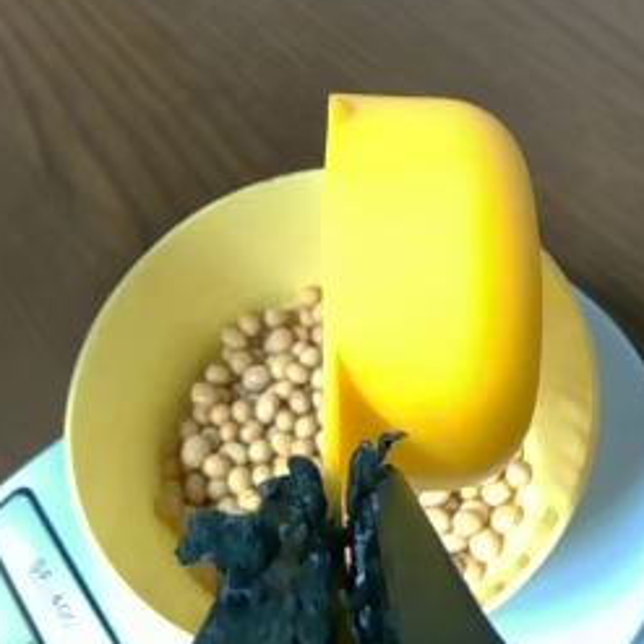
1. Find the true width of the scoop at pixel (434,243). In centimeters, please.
It's about 2.8 cm across.
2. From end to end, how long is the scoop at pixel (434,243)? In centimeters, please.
It measures roughly 5.5 cm.
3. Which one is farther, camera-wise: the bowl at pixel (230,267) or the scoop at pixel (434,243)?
I think the bowl.
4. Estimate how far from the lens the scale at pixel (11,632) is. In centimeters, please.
The camera is 23.4 cm from the scale at pixel (11,632).
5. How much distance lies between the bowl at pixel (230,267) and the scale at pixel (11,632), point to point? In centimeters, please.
Estimated: 11.8 cm.
